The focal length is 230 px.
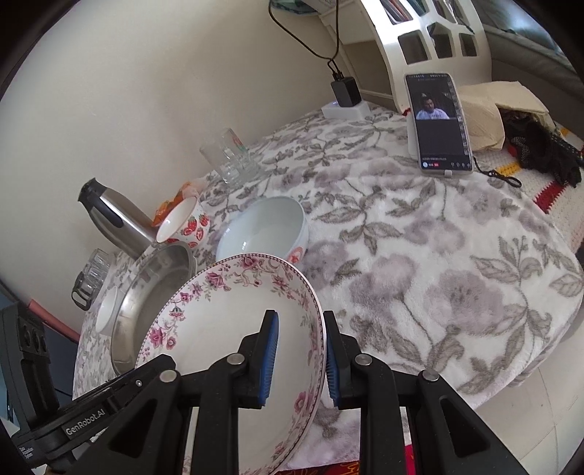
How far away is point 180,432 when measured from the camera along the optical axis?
0.05 m

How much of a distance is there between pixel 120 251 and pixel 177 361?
0.81 meters

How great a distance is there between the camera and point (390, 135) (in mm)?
326

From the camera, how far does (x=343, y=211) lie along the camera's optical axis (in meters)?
0.27

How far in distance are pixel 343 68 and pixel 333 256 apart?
0.62 m

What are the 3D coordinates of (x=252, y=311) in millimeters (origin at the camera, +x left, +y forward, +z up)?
(33, 168, -41)

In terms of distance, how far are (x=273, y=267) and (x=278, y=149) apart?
40.8 cm

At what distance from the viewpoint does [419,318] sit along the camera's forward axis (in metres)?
0.17

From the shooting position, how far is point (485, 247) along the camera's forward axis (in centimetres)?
16.3

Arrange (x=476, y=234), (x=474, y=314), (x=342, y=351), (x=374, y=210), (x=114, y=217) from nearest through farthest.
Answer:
(x=342, y=351)
(x=474, y=314)
(x=476, y=234)
(x=374, y=210)
(x=114, y=217)

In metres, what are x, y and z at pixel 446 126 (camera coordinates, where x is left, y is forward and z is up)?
(-0.195, 0.204, 0.170)

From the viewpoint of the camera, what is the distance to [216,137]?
413mm

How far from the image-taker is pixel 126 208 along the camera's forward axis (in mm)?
464

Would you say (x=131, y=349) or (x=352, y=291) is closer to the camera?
(x=352, y=291)

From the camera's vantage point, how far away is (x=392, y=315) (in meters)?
0.18

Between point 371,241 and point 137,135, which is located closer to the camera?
point 371,241

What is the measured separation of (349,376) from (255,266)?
0.12 metres
